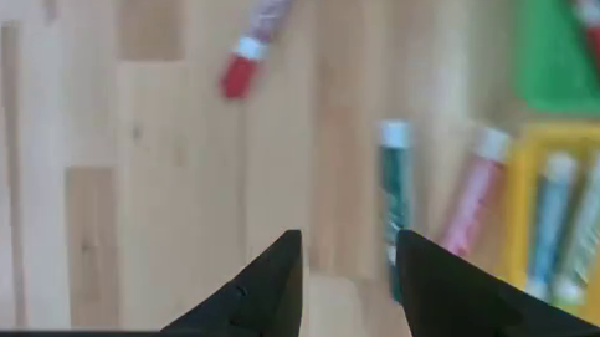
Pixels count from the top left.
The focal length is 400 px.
From the viewpoint of this photo, the surface at [263, 174] is 272 millimetres away.
By my estimate, the surface at [512, 152] is 237 millimetres from the camera.
Of the two, the surface at [37, 162] and the surface at [583, 188], the one nearest the camera is the surface at [583, 188].
The surface at [349, 287] appears at a camera distance of 272 millimetres.
The straight-line distance between the surface at [512, 152] and the surface at [349, 287] is 134 millimetres.
